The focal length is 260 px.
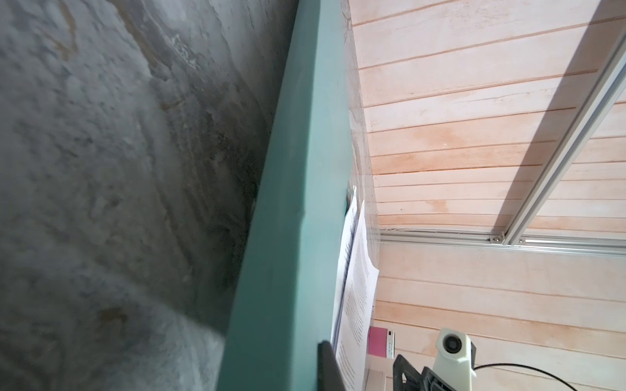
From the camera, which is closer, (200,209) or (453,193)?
(200,209)

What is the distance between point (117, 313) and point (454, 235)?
91.4 cm

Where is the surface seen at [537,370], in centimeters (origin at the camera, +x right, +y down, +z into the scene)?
(54.2, 39.4, 59.9)

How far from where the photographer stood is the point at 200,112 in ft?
0.356

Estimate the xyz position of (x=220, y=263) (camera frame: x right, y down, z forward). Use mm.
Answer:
(-43, 30, 118)

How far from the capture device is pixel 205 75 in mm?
111

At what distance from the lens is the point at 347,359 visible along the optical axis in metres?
0.368

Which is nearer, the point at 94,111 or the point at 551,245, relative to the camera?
the point at 94,111

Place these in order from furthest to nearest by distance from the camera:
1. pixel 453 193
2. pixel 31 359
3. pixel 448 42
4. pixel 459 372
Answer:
pixel 453 193 → pixel 448 42 → pixel 459 372 → pixel 31 359

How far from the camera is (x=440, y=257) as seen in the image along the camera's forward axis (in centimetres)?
82.5

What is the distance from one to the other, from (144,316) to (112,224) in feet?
0.100

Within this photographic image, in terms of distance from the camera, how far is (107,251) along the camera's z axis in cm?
7.4

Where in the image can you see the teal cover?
(292, 210)

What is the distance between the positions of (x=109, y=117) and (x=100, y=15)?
0.084 feet

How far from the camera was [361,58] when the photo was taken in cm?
47.3

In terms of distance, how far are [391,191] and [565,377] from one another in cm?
58.4

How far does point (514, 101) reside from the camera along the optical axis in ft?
1.591

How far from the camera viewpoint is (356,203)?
1.459ft
